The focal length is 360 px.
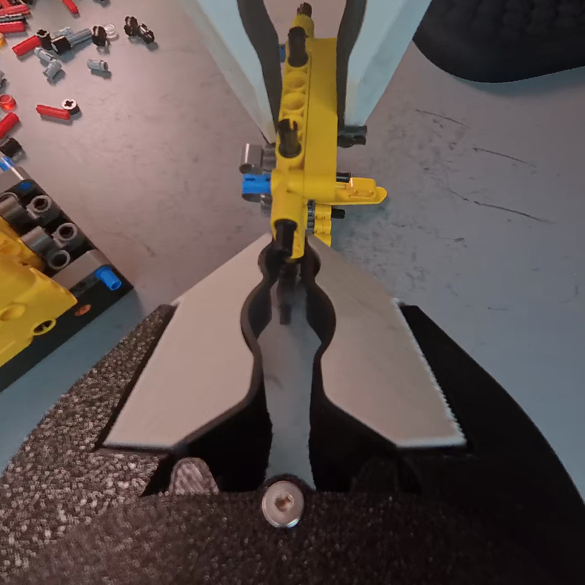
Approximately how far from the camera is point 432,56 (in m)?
0.223

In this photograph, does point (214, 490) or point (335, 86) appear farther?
point (335, 86)

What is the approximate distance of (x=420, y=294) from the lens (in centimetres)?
17.6

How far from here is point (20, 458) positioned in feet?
0.211

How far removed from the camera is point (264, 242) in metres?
0.122

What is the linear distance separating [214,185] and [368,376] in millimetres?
141

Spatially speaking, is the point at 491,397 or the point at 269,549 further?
the point at 491,397

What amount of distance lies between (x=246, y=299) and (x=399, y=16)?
74 mm

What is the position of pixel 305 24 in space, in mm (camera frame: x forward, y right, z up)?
(107, 4, 83)

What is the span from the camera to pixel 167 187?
18.1 centimetres

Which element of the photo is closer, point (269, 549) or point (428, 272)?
point (269, 549)

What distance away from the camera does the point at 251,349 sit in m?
0.084

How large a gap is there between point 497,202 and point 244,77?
0.167 m

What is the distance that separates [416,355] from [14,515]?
0.253ft

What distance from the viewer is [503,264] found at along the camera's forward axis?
186 millimetres

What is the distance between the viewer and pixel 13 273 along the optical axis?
9.5 centimetres

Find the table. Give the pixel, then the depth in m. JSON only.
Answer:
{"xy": [492, 216], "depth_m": 0.194}

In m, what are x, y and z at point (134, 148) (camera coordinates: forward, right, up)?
(0.186, -0.083, 0.076)
